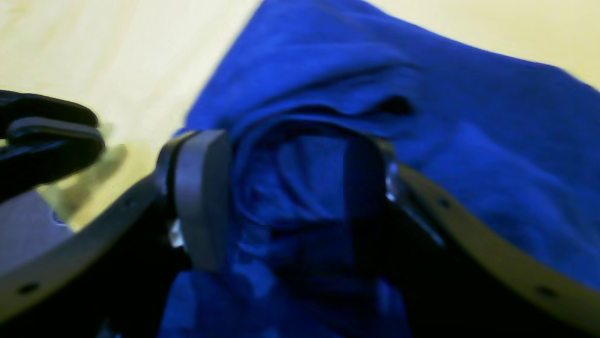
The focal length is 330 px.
Find the depth of the surface at (538, 91). Answer: 0.126 m
Could you work out the distance between the surface at (37, 5) and the surface at (538, 91)? Answer: 0.298 m
For this image, determine the depth of the surface at (479, 246). Answer: 0.062 m
I'd like to know the distance between the surface at (138, 146) and the surface at (15, 97). Answer: 0.065 m
Is the surface at (37, 5) more than 0.48 m from where the picture was taken? (Y/N) Answer: N
In this picture, how far from the camera is the surface at (138, 146)? Answer: 0.202 m
What's the depth of the surface at (572, 152) in this frame? Answer: 0.122 m
